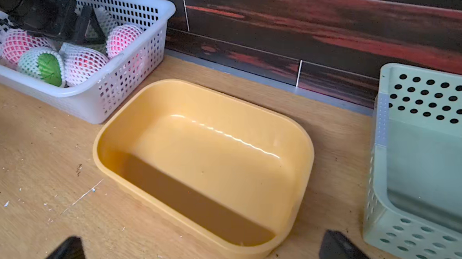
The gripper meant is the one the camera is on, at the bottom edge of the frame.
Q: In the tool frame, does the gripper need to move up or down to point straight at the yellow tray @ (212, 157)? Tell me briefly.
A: Go down.
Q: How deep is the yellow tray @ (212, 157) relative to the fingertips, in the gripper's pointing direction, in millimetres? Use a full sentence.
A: The along-axis distance from the fingertips to the yellow tray @ (212, 157) works out to 227 millimetres.
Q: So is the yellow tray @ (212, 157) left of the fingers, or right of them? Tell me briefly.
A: Measured against the claw, the yellow tray @ (212, 157) lies right.
